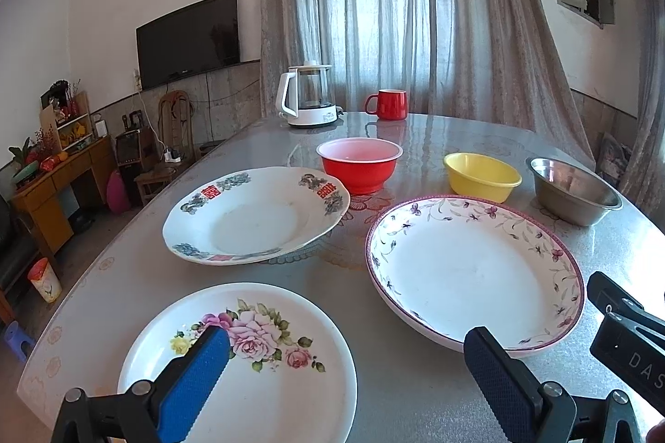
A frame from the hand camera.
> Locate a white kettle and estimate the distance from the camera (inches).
<306, 96>, 25.2 inches
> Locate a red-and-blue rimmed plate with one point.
<252, 217>
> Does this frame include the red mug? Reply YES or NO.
YES.
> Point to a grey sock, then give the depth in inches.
I don't see a grey sock.
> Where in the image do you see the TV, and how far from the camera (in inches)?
<187, 39>, 57.7 inches
